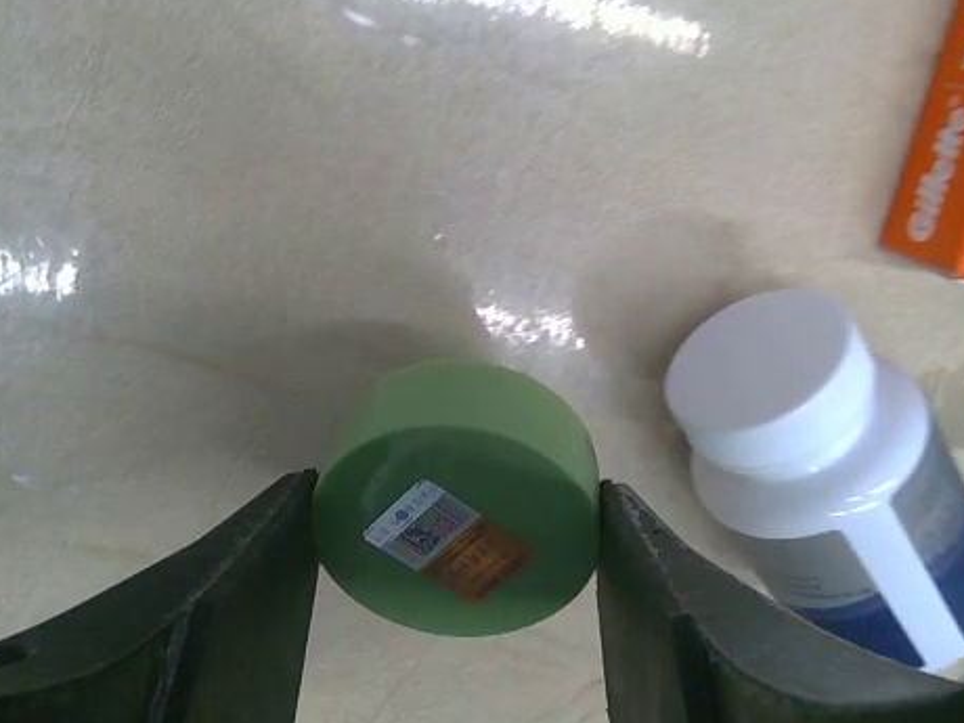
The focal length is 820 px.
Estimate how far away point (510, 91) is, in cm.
15.3
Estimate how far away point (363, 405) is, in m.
0.138
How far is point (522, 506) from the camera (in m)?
0.131
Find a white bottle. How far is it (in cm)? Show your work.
Position in the image: (826, 470)
Edge pixels: (746, 555), (932, 416)
Span in the image = sqrt((932 - 746)**2 + (555 - 416)**2) = 232 px
Actual span ~ 4.7 cm
Distance = focal length * actual span / span in the image = 820 * 4.7 / 232 = 16.6 cm
